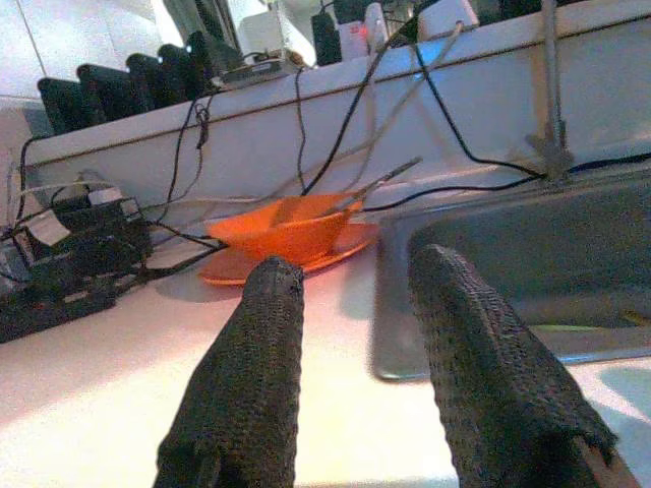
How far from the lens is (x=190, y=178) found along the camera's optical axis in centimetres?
70.0

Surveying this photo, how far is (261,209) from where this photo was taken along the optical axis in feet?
1.87

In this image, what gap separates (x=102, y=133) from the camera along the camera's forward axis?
697 mm

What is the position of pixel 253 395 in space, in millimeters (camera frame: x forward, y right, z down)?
(60, -11, 22)

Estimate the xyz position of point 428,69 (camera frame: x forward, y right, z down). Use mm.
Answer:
(578, 142, -250)

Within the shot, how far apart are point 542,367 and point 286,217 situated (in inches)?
20.43

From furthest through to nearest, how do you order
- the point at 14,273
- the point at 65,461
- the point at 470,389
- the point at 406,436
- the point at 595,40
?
1. the point at 14,273
2. the point at 595,40
3. the point at 65,461
4. the point at 406,436
5. the point at 470,389

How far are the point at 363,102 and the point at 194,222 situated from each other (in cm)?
35.4

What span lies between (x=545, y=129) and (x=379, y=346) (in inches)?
18.10

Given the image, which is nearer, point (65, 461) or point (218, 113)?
point (65, 461)

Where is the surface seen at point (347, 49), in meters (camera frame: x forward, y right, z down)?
(0.650, 0.030, -0.314)

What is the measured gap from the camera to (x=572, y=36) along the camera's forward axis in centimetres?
55.4

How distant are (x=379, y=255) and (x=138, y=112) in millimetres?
553

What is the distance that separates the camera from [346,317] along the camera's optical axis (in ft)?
1.09

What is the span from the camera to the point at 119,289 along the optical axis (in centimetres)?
53.0

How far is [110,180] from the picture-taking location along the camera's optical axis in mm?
732

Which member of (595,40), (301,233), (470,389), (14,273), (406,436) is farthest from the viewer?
(14,273)

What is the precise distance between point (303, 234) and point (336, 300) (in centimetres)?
8.7

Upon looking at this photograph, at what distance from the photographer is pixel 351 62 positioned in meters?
0.60

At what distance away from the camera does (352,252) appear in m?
0.47

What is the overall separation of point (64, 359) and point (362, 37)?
58.2 centimetres

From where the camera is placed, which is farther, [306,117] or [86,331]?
[306,117]

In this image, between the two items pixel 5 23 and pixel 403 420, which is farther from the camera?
pixel 5 23
